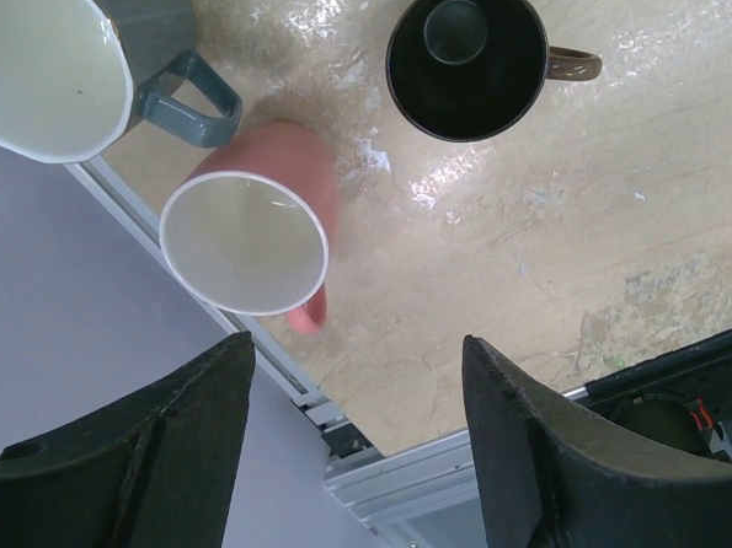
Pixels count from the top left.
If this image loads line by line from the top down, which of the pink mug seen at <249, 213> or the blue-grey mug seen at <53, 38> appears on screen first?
The blue-grey mug

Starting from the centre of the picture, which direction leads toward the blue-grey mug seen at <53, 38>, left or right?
Left

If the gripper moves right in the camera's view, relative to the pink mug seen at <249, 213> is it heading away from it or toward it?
Away from it

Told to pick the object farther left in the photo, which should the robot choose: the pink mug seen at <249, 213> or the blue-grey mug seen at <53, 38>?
The blue-grey mug

